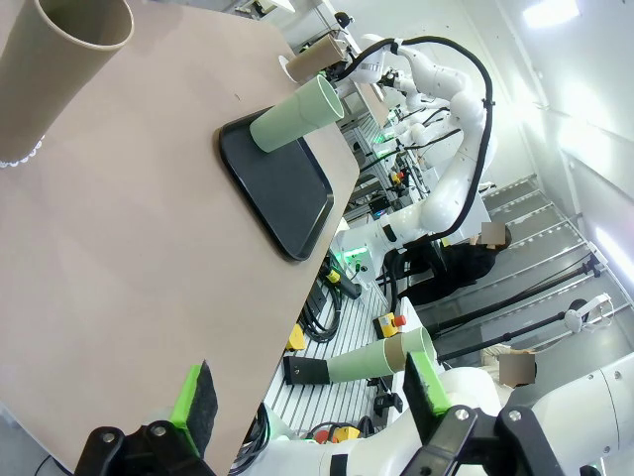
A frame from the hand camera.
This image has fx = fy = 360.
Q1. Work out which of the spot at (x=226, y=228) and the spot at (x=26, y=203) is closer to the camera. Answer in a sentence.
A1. The spot at (x=26, y=203) is closer.

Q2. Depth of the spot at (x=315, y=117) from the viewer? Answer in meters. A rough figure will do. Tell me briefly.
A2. 0.57 m from the camera.

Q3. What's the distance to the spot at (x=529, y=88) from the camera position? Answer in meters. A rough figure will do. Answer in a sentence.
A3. That's 3.79 m.

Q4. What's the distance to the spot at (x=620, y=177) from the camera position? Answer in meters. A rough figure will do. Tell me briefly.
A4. Looks like 2.52 m.

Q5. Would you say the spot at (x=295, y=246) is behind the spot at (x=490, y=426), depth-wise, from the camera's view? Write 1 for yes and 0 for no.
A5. 1

